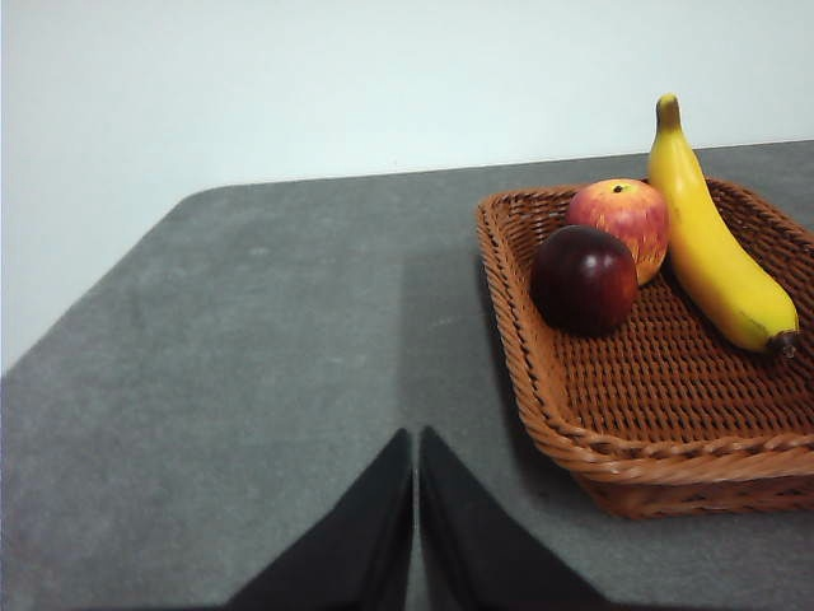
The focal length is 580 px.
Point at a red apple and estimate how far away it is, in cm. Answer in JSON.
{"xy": [620, 223], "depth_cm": 36.3}
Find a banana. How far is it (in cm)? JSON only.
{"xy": [714, 247], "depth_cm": 35.3}
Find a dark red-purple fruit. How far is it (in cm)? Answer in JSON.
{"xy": [585, 280], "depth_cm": 32.8}
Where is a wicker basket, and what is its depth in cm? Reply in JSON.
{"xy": [534, 382], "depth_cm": 24.5}
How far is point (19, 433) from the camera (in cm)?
33.5
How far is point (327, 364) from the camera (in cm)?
37.1
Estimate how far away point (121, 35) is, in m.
0.630
